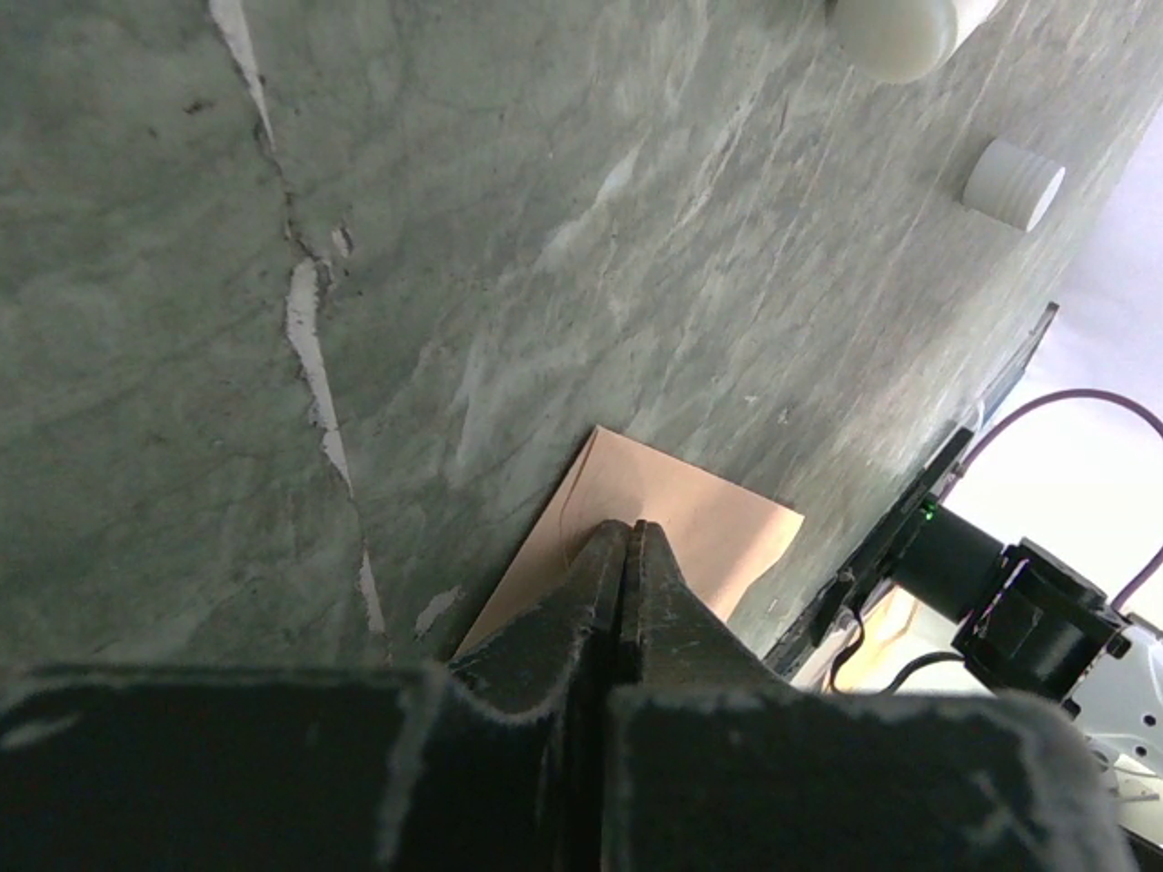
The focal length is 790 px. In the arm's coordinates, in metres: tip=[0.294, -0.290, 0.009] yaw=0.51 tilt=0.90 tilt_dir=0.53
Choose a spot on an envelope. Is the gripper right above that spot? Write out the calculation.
Envelope: at (627, 482)
Spot straight below the gripper: (615, 523)
Gap right in the image ≈ 0.003 m
Gap up in the image ≈ 0.010 m
Image right, in the arm's axes = (cos(yaw), sin(yaw)) = (cos(0.51), sin(0.51)) = (0.873, 0.488)
Image up, in the arm's axes = (-sin(yaw), cos(yaw)) = (-0.488, 0.873)
Move = gap right × image right + gap up × image up = 0.003 × (0.873, 0.488) + 0.010 × (-0.488, 0.873) = (-0.002, 0.010) m
Goal = tip + move = (0.294, -0.290) + (-0.002, 0.010) = (0.292, -0.280) m
Length of the move = √((-0.002)² + 0.010²) = 0.010 m
Lined up (within 0.02 m)? 0.010 < 0.02, so yes
